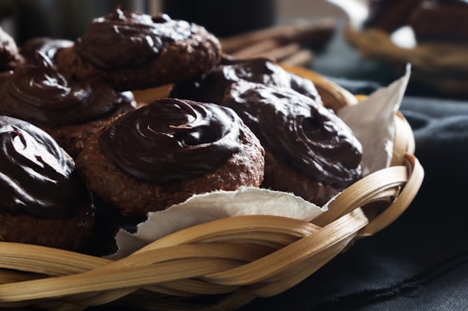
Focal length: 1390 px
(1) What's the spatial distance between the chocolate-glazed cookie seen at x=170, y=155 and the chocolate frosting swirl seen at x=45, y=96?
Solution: They're about 0.067 m apart.
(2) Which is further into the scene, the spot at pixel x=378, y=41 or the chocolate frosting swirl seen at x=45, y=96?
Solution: The farther one is the spot at pixel x=378, y=41.
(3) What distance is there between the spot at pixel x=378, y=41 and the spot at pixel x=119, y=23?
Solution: They're about 0.280 m apart.
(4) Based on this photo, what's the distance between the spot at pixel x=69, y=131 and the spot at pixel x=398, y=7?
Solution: My estimate is 0.340 m.
